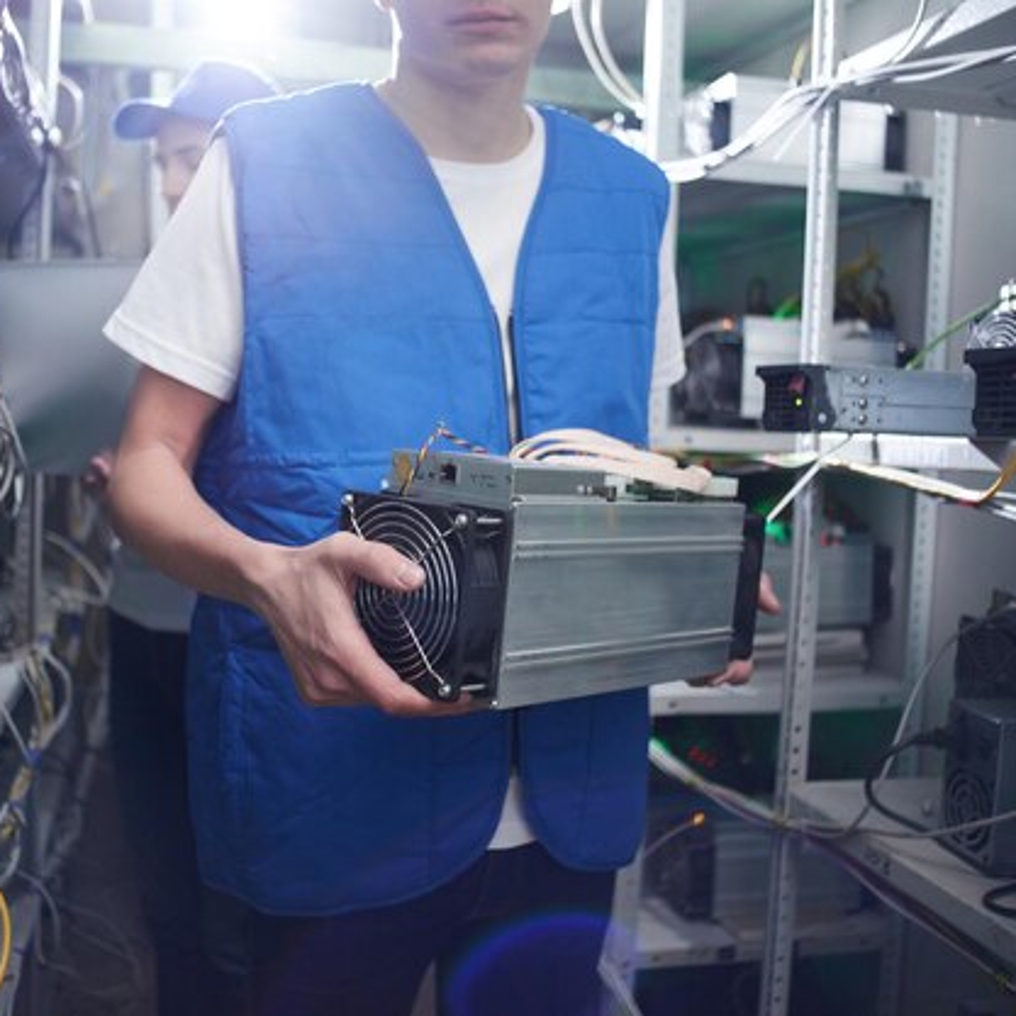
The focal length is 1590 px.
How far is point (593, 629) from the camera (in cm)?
133.7
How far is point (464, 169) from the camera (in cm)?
153.1
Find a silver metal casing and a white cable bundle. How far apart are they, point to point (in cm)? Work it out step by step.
Silver metal casing: at (598, 573), depth ≈ 133.1 cm
White cable bundle: at (612, 459), depth ≈ 142.3 cm
Difference across the image ≈ 10.2 cm
Depth difference = 142.3 − 133.1 = 9.2 cm
Total distance = √(difference across the image² + depth difference²) = √(10.2² + 9.2²) = 13.7 cm
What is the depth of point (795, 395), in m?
1.793
